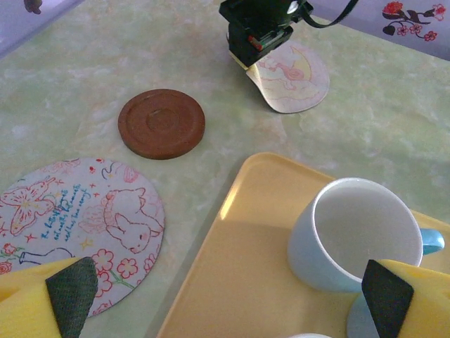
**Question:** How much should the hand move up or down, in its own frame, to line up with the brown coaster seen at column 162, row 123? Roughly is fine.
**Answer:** 2 in down

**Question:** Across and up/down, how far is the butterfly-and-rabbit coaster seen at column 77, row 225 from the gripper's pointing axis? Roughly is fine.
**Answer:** 6 in to the left; 5 in down

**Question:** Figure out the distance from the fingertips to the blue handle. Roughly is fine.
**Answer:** 8 in

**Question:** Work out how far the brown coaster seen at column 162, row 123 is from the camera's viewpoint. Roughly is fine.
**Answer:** 14 in

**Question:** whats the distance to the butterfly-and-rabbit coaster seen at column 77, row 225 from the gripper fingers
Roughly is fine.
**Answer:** 10 in

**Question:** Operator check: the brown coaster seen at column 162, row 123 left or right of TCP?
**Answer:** left

